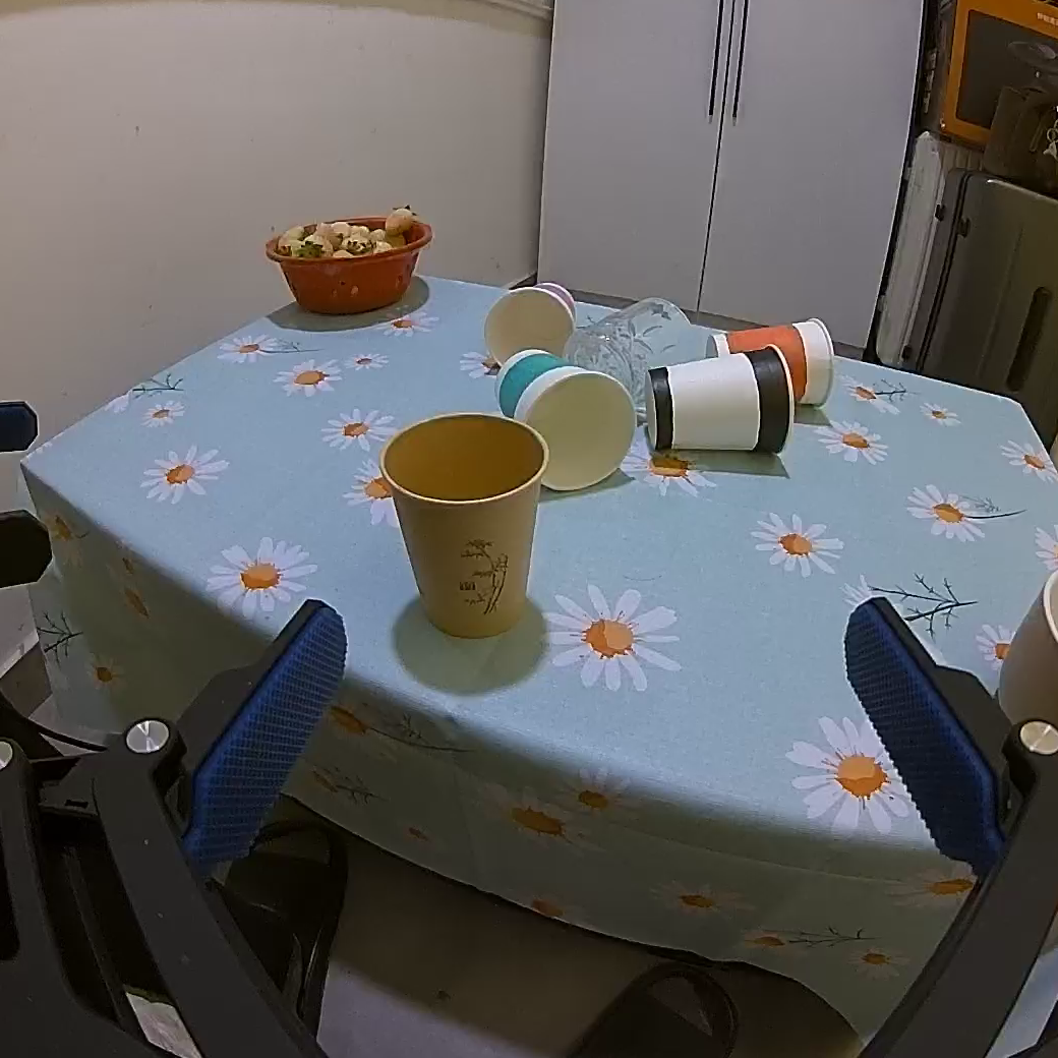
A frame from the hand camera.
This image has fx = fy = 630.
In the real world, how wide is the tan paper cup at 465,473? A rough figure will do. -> Approximately 6cm.
